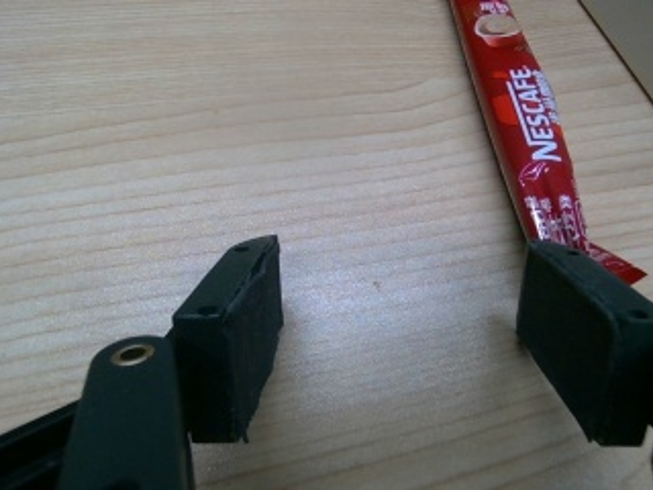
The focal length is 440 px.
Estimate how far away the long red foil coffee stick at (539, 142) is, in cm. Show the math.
Real size: about 2.0 cm
Edges: (499, 163), (563, 131)
Size in pixels = sqrt((563 - 499)^2 + (163 - 131)^2) = 72 px
Depth = focal length * real size / size in pixels = 440 * 2.0 / 72 = 12.2 cm
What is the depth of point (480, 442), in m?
0.099
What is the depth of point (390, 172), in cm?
13.5
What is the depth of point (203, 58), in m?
0.157
